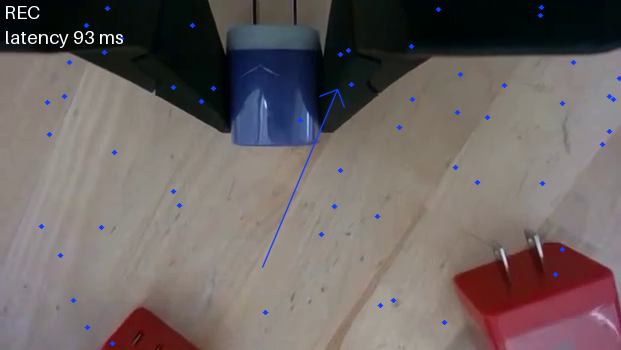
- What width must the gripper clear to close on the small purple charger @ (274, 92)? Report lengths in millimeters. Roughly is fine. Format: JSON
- {"result_mm": 25}
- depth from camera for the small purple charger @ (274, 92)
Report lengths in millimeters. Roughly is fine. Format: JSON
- {"result_mm": 86}
